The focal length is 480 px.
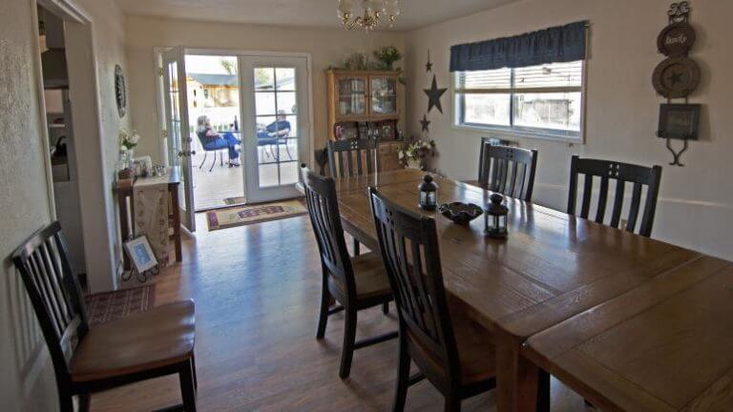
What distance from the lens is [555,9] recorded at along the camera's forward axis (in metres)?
4.43

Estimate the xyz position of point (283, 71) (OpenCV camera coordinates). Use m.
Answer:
(-1.07, -1.75, 6.17)

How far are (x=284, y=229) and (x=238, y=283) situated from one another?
1458 millimetres

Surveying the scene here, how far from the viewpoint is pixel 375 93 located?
21.2 ft

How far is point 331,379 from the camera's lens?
7.85 ft

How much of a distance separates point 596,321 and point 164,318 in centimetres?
167

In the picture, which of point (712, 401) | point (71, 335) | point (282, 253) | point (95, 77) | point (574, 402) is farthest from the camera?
point (282, 253)

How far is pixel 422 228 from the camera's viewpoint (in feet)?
4.79

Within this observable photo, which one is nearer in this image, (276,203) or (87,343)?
(87,343)

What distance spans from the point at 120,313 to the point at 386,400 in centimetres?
196

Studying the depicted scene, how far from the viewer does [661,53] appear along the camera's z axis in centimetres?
356

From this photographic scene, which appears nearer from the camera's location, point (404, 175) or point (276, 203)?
point (404, 175)

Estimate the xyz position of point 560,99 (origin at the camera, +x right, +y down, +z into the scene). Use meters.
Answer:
(1.88, -1.03, 4.62)

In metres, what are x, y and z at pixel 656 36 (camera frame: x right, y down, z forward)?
(2.19, -1.28, 3.60)

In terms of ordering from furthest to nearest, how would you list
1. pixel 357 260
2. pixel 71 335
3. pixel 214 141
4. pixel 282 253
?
pixel 214 141 → pixel 282 253 → pixel 357 260 → pixel 71 335

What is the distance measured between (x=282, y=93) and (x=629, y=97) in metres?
4.04

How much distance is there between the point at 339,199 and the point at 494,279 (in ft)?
4.60

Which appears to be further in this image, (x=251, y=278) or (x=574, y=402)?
(x=251, y=278)

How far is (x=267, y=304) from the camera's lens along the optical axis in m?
3.25

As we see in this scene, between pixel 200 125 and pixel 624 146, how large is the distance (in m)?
8.20

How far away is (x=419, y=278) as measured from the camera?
1.59 meters

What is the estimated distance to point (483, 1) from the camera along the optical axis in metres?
4.78

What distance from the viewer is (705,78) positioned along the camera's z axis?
3.32 metres
